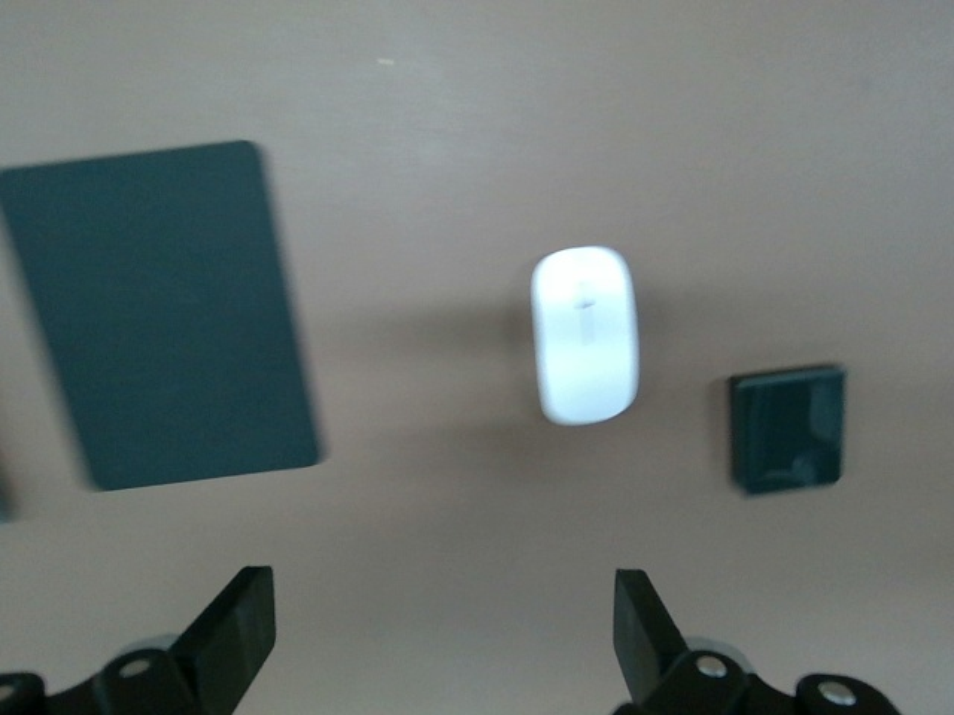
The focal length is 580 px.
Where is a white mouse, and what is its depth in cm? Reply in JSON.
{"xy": [582, 289], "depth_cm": 35.2}
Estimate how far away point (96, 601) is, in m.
0.411
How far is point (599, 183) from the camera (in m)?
0.352
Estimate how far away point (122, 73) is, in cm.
32.5
